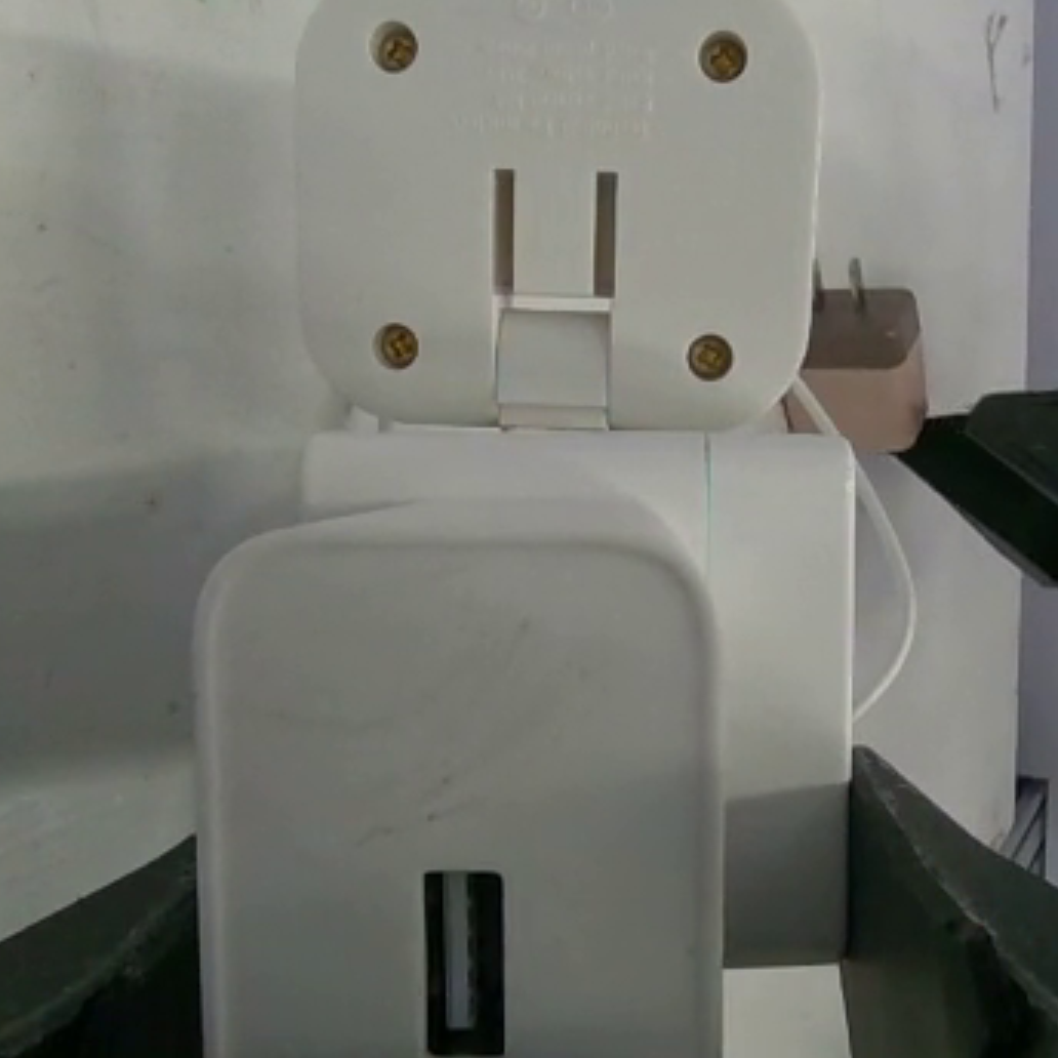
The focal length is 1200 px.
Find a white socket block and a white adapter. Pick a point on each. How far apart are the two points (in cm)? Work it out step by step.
White socket block: pixel (518, 862), depth: about 8.5 cm
White adapter: pixel (555, 155), depth: about 14.0 cm
Offset across the image: about 6.9 cm
Depth offset = 14.0 - 8.5 = 5.5 cm
Straight-line distance = sqrt(offset across the image^2 + depth offset^2) = sqrt(6.9^2 + 5.5^2) = 8.8 cm
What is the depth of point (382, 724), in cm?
8.3
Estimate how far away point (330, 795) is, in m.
0.083
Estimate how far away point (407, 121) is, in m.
0.138
